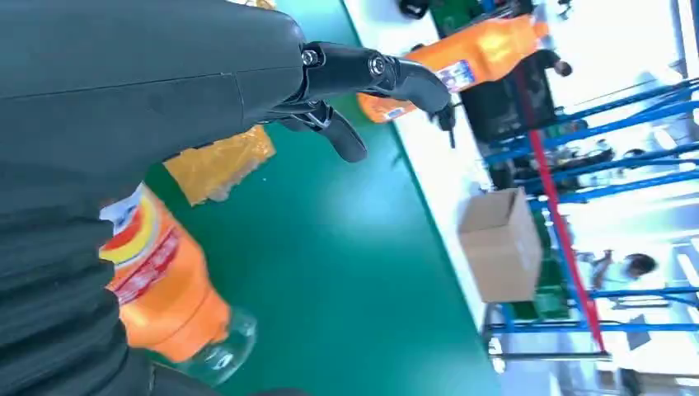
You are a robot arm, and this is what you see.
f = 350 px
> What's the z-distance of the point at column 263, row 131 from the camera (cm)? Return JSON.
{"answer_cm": 39.0}
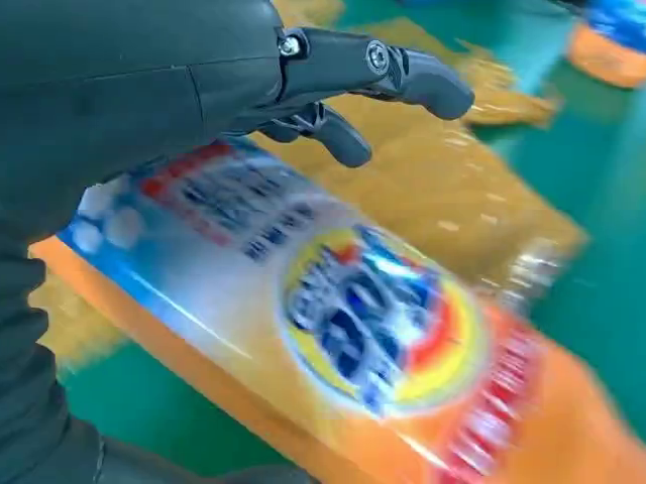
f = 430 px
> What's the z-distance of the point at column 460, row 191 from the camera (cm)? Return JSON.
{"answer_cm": 21.6}
